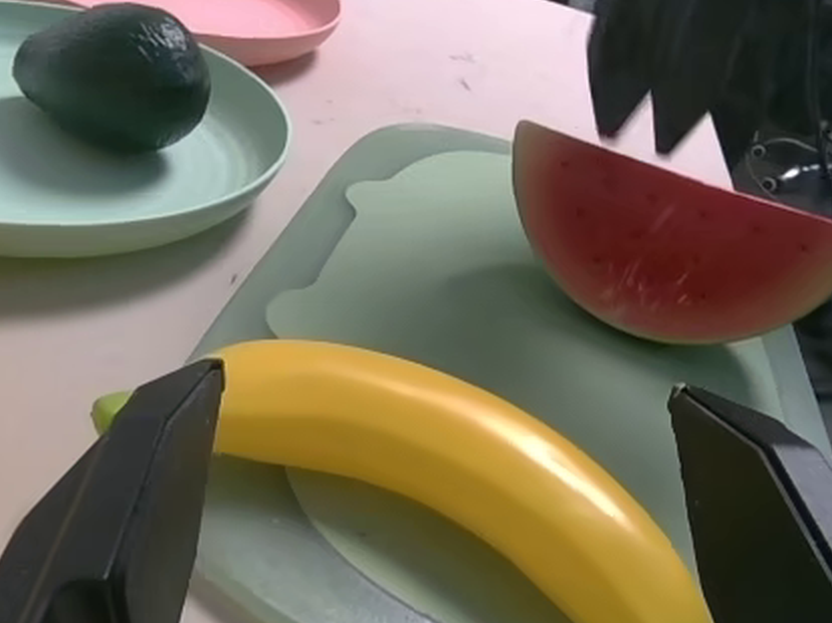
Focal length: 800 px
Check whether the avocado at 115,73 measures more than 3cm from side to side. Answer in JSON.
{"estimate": true}
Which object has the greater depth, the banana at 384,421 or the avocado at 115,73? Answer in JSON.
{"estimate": "avocado"}
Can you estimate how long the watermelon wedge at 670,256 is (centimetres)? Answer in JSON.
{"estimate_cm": 11.0}
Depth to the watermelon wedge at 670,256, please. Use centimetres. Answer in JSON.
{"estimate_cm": 27.1}
